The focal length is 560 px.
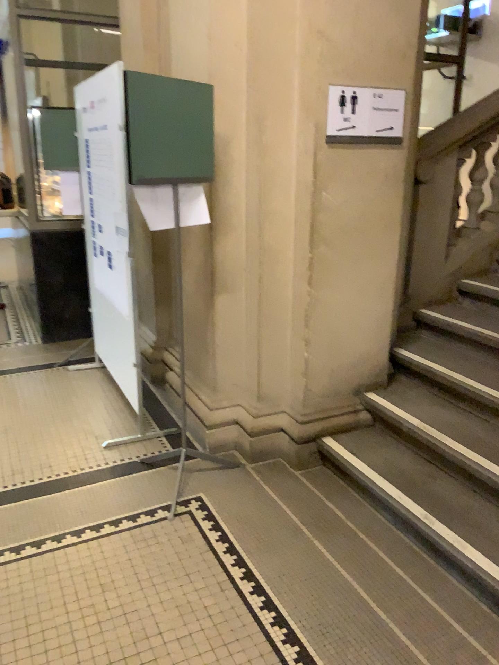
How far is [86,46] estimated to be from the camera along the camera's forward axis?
4.15 meters

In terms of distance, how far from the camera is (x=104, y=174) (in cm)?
330

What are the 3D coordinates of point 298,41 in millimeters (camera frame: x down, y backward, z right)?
(-1256, -2414, 210)

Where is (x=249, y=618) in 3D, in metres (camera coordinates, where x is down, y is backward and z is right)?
(0.99, -1.91, 0.00)

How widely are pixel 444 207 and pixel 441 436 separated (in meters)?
1.61

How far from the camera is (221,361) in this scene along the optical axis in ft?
9.61

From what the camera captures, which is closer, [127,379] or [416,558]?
[416,558]

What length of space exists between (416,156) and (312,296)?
3.92 feet

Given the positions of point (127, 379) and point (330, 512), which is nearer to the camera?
point (330, 512)

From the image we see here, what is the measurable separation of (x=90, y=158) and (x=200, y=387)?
1568 mm

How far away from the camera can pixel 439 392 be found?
295 cm

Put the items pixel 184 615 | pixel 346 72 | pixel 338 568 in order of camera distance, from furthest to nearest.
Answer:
pixel 346 72 → pixel 338 568 → pixel 184 615

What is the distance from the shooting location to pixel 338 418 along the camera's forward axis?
291cm

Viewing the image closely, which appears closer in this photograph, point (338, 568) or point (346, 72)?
point (338, 568)

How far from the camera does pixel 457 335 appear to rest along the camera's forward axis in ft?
10.6

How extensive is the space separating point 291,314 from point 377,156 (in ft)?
2.83

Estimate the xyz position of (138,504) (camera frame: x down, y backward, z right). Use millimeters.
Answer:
(784, -2510, -509)

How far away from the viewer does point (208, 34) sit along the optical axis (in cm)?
249

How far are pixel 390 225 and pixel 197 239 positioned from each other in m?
0.96

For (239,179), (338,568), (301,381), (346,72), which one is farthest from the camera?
(301,381)

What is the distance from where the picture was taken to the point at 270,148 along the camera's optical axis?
8.51ft

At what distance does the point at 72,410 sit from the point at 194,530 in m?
1.44

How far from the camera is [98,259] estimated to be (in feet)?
11.9
